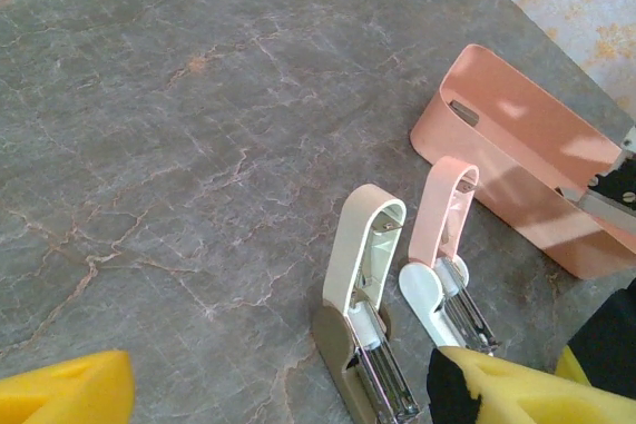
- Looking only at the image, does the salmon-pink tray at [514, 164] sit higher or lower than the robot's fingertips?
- Higher.
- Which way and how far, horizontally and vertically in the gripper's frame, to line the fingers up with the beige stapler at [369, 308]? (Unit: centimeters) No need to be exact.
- Right 4 cm; down 5 cm.
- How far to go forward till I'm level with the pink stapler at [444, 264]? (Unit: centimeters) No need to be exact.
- 13 cm.
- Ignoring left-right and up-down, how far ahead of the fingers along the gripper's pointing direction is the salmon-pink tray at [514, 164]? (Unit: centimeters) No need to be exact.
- 20 cm.
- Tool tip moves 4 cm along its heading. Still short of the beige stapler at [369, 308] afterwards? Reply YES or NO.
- YES.
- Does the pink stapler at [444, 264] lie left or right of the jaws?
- Right.
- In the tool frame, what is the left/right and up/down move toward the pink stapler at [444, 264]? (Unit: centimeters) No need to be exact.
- Right 9 cm; down 5 cm.
